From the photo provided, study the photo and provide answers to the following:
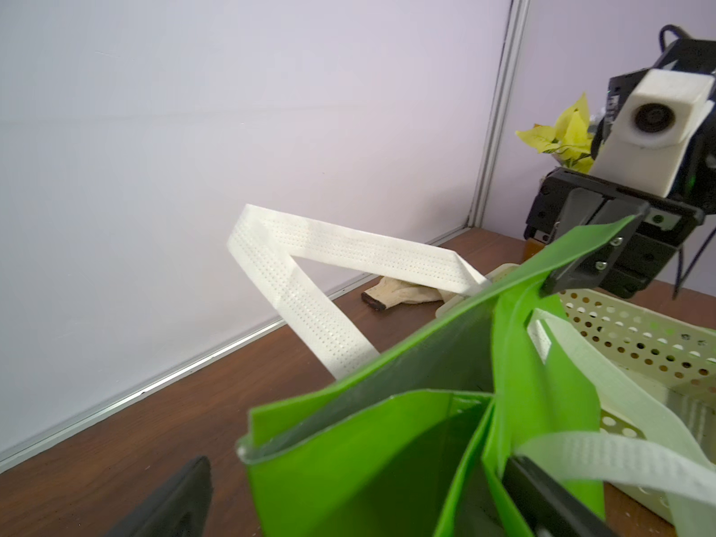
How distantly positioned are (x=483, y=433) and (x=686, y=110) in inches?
8.40

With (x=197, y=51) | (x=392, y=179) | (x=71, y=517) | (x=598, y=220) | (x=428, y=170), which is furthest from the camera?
(x=428, y=170)

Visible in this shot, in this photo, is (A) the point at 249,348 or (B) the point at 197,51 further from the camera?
(A) the point at 249,348

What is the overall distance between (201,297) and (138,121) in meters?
0.211

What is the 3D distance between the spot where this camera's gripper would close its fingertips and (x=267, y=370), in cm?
34.2

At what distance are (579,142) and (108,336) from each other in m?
0.721

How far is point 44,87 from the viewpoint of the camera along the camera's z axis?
0.272 meters

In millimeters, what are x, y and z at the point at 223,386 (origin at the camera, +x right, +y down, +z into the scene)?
(-177, 146, 381)

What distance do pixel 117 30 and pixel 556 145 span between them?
23.50 inches

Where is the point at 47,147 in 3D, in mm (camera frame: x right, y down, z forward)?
(-289, -105, 283)

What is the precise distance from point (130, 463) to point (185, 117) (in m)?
0.357

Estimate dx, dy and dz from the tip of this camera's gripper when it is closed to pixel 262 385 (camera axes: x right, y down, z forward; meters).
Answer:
(-0.124, 0.087, 0.291)

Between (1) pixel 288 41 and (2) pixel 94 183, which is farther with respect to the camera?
(1) pixel 288 41

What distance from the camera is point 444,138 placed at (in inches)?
27.17

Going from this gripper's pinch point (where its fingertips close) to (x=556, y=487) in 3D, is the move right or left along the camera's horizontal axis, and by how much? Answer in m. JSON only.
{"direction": "right", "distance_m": 0.047}

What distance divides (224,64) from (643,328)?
59.2 cm

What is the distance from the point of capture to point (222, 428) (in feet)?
1.084

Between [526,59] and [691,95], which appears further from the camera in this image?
[526,59]

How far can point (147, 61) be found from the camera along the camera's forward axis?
0.312m

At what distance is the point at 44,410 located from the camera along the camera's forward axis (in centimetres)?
33.2

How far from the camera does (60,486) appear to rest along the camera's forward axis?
0.280m

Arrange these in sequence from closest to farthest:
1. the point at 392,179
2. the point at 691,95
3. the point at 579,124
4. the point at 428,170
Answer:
1. the point at 691,95
2. the point at 579,124
3. the point at 392,179
4. the point at 428,170

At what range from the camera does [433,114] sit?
635 mm

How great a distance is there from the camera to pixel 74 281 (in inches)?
12.72

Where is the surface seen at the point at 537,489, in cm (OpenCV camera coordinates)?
(3.9, 4.6, 6.4)

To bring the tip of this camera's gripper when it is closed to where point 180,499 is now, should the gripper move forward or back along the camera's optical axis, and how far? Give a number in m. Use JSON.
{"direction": "back", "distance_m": 0.020}

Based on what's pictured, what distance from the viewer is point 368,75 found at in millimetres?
496
